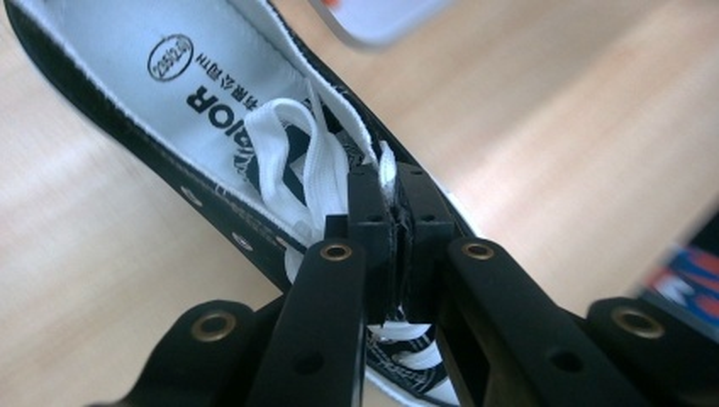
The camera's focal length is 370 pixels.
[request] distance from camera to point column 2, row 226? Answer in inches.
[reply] 6.7 inches.
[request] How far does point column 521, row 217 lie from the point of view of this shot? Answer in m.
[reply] 0.222 metres.
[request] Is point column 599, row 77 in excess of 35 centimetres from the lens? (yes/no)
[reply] No.
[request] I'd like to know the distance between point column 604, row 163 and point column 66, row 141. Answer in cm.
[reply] 30.9 centimetres.
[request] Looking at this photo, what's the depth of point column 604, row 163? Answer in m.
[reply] 0.239 metres.
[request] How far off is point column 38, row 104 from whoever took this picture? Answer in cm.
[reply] 17.7 centimetres.
